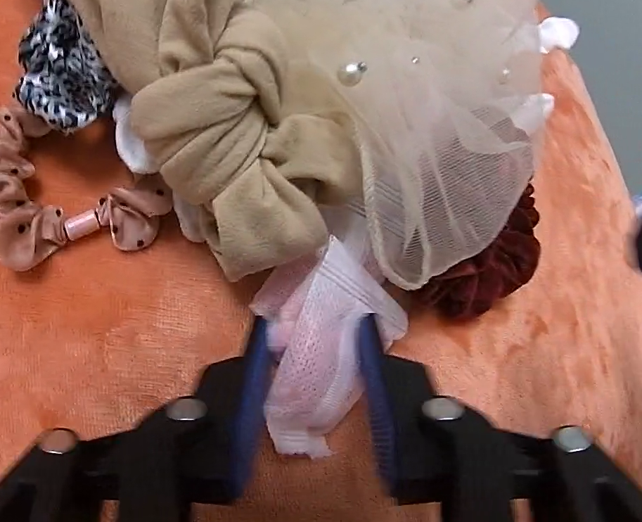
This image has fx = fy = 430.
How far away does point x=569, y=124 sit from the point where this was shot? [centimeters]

~23.3 cm

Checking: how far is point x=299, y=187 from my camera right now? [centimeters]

~10.8 cm

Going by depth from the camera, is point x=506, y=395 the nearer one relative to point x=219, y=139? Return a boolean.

false

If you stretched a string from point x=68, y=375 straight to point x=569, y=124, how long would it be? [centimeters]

~28.7 cm

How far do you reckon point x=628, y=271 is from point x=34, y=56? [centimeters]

~30.5 cm

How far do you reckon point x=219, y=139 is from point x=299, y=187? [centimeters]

~2.3 cm

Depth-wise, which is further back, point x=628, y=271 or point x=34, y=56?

point x=628, y=271

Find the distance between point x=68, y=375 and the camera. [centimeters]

~10.5 cm

